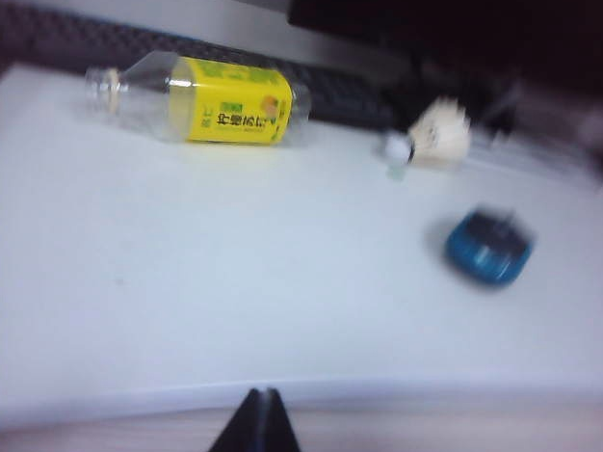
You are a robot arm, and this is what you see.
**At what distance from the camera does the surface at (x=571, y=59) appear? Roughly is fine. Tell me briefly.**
Around 52 centimetres.

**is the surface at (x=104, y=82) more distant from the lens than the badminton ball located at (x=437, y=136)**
No.

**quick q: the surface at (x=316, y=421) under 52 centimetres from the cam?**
Yes.

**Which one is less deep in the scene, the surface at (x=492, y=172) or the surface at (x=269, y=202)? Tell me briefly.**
Should be the surface at (x=269, y=202).

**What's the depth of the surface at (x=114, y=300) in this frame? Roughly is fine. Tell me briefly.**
Around 22 centimetres.

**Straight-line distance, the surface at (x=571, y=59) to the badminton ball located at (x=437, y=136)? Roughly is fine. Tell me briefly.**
Around 22 centimetres, point to point.

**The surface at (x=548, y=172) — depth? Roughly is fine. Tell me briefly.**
Roughly 56 centimetres from the viewpoint.

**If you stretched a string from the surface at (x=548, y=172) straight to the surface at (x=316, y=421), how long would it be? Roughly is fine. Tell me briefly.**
roughly 47 centimetres

